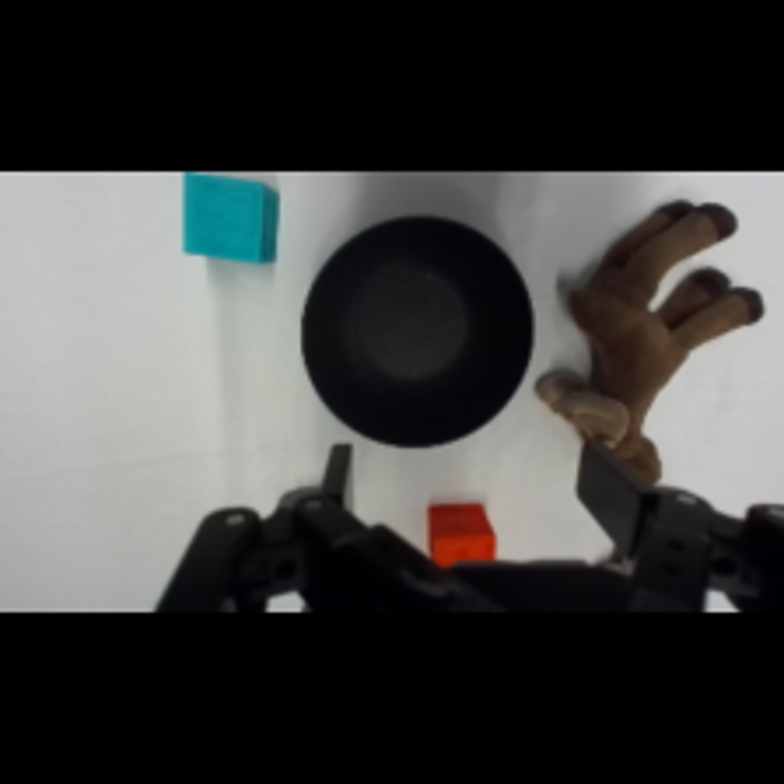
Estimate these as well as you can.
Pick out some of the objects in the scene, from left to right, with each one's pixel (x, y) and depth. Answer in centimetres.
teal block: [225, 218]; 31.7 cm
black bowl: [418, 330]; 38.3 cm
red block: [460, 533]; 39.3 cm
brown plush toy: [638, 348]; 33.7 cm

